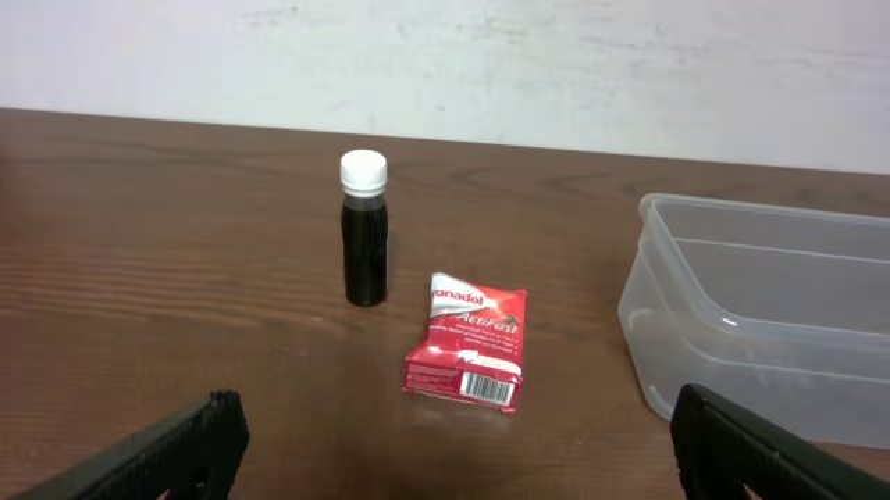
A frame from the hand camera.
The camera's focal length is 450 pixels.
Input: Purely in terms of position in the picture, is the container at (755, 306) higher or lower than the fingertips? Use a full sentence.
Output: In the picture, the container at (755, 306) appears higher than the fingertips.
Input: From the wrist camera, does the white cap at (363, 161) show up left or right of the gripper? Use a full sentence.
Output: With the gripper as reference, the white cap at (363, 161) sits to the left.
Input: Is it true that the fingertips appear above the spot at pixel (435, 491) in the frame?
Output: Yes.
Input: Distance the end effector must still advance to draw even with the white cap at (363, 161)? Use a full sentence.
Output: For the fingertips to be even with the white cap at (363, 161), the arm must advance 216 mm.
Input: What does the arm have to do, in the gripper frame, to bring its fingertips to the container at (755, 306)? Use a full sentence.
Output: The TCP reaches the container at (755, 306) after a tool-frame translation of 257 mm to the right, 133 mm down and 244 mm forward.
